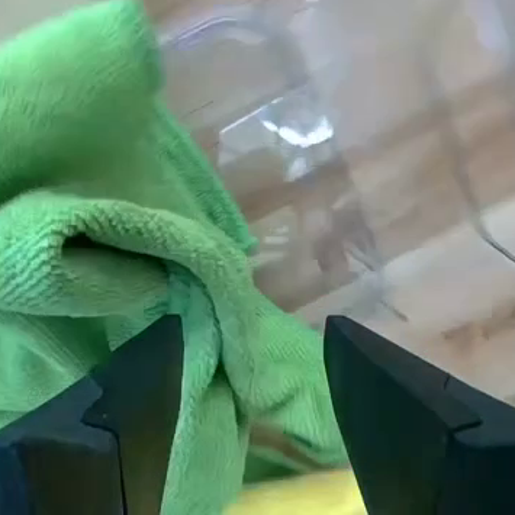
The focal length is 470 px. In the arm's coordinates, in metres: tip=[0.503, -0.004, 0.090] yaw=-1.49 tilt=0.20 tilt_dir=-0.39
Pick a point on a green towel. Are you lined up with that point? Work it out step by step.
Green towel: at (50, 211)
Spot straight below the gripper: (245, 312)
Gap right in the picture ≈ -0.047 m
Gap up in the picture ≈ 0.030 m
Picture right, in the arm's axes = (cos(yaw), sin(yaw)) = (cos(-1.49), sin(-1.49)) = (0.081, -0.997)
Picture up, in the arm's axes = (-sin(yaw), cos(yaw)) = (0.997, 0.081)
Move = gap right · picture right + gap up · picture up = -0.047 · (0.081, -0.997) + 0.030 · (0.997, 0.081) = (0.026, 0.049) m
New position = tip + move = (0.503, -0.004) + (0.026, 0.049) = (0.529, 0.045) m
Distance to move = √(0.026² + 0.049²) = 0.055 m
Lined up (within 0.02 m)? 0.055 ≥ 0.02, so no
